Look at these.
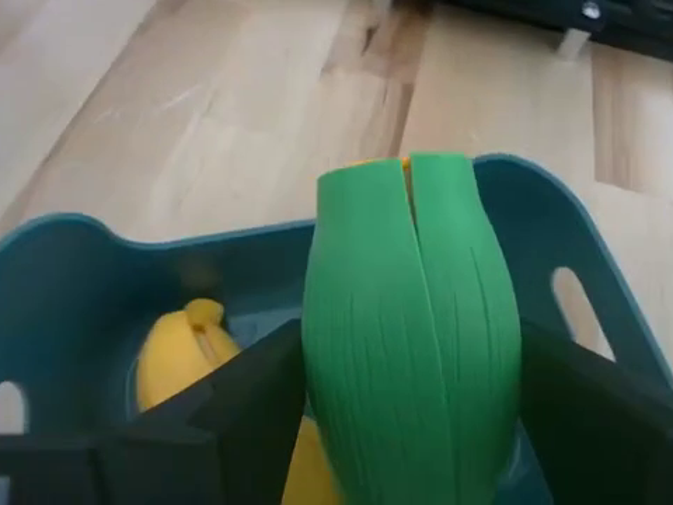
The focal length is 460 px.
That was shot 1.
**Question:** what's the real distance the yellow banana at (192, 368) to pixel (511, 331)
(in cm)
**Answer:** ~8.2 cm

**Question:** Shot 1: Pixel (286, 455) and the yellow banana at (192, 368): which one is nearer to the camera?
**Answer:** Pixel (286, 455)

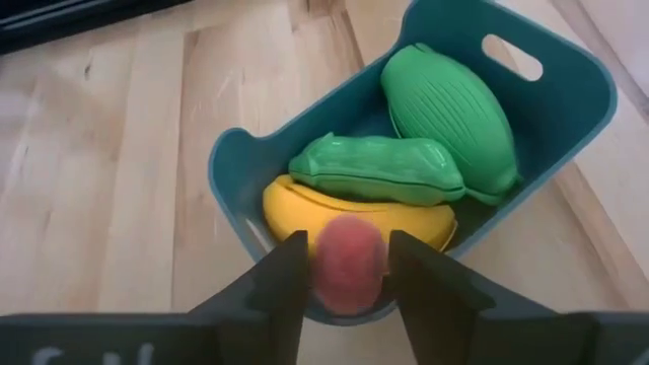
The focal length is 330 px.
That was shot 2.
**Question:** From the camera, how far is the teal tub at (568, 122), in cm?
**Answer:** ~14.4 cm

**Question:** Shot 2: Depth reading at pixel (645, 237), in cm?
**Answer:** ~15.4 cm

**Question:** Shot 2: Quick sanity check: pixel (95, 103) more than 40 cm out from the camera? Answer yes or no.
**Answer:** No

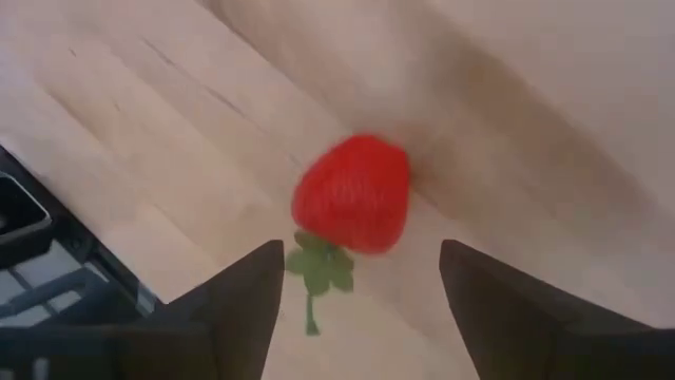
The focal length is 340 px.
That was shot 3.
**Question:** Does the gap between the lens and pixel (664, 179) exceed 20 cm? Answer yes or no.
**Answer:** No

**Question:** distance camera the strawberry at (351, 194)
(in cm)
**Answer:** ~11.0 cm

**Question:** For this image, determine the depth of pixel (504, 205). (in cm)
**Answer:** ~12.3 cm

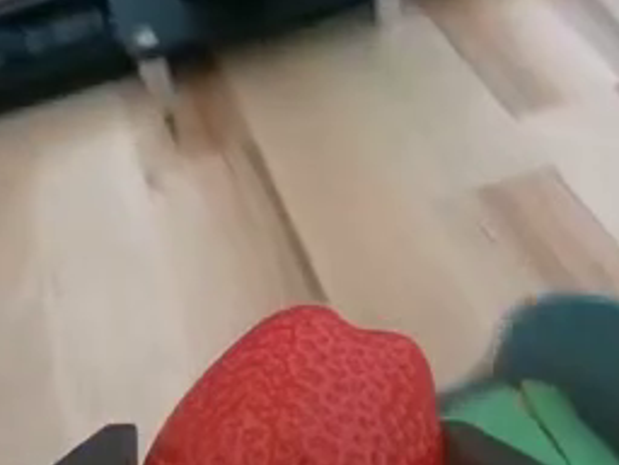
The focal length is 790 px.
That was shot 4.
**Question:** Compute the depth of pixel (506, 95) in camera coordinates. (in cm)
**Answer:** ~32.2 cm

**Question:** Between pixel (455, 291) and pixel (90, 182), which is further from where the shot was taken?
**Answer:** Pixel (90, 182)

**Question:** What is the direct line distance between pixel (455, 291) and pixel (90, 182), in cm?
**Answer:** ~15.2 cm

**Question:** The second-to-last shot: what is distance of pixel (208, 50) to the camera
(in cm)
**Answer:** ~14.5 cm

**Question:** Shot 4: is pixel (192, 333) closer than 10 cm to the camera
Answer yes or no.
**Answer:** No

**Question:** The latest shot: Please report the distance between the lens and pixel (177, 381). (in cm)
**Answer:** ~24.2 cm

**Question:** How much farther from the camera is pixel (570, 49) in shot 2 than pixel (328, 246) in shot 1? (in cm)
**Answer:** 4.1 cm

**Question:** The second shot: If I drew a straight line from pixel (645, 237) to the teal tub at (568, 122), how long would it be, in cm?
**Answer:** ~6.9 cm

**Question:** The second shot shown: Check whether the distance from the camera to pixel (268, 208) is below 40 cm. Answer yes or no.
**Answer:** Yes

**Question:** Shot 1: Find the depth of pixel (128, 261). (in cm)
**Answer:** ~13.2 cm

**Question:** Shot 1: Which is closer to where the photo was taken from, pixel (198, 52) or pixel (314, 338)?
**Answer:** Pixel (314, 338)

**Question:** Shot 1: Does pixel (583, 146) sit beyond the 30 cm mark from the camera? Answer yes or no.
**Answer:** No

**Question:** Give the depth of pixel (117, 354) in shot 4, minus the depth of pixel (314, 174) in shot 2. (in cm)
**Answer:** 9.7 cm

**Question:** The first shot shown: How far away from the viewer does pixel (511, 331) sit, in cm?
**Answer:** ~8.4 cm

